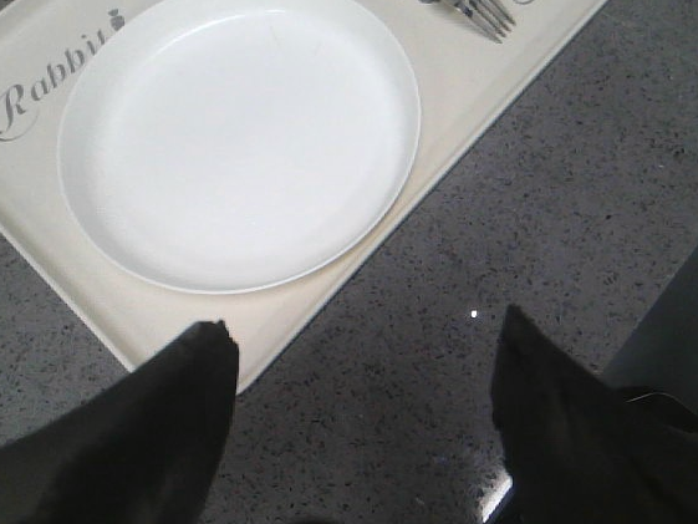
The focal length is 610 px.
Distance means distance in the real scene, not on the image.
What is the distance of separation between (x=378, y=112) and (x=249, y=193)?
0.079 metres

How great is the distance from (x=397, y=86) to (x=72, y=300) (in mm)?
189

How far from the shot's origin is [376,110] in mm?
316

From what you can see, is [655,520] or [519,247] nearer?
[655,520]

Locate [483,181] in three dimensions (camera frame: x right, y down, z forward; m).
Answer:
(0.067, -0.041, 0.303)

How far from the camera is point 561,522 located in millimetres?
92

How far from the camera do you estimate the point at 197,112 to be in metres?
0.331

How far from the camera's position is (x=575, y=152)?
302mm

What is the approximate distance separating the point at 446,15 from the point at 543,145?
9.7 cm

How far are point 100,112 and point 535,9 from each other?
245 millimetres

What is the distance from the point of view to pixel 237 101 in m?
0.331

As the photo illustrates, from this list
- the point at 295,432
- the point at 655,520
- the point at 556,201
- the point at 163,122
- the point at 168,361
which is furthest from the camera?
the point at 163,122

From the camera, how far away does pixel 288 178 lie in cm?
31.1

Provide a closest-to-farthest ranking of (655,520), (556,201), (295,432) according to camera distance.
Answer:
(655,520) → (295,432) → (556,201)

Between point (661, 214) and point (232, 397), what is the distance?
9.68 inches

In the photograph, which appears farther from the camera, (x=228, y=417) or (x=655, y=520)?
(x=228, y=417)

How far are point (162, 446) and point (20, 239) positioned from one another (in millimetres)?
264

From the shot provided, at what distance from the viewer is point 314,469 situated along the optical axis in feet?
0.870

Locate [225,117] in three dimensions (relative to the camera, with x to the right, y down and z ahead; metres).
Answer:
(-0.066, -0.078, 0.328)

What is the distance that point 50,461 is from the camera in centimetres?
7.2

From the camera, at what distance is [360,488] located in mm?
261

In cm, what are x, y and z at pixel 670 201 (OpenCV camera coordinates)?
(15.3, -2.9, 28.8)

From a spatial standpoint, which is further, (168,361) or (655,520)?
(168,361)
